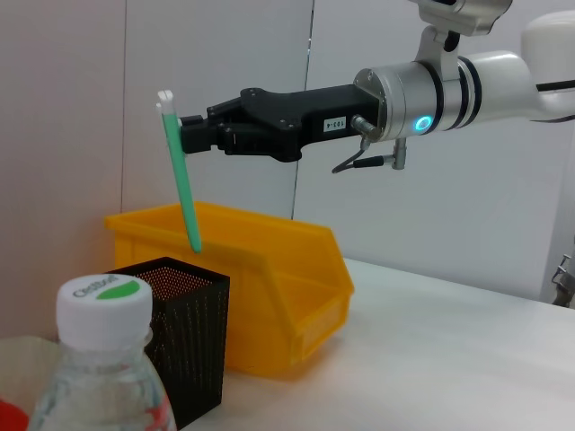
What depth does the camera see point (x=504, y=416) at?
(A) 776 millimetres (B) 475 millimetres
(B)
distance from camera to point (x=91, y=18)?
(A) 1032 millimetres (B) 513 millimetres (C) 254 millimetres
(B)
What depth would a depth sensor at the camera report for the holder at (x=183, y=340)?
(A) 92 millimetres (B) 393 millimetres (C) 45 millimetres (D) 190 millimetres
(B)
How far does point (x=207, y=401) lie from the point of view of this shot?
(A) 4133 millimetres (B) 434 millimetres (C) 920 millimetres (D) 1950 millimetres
(B)
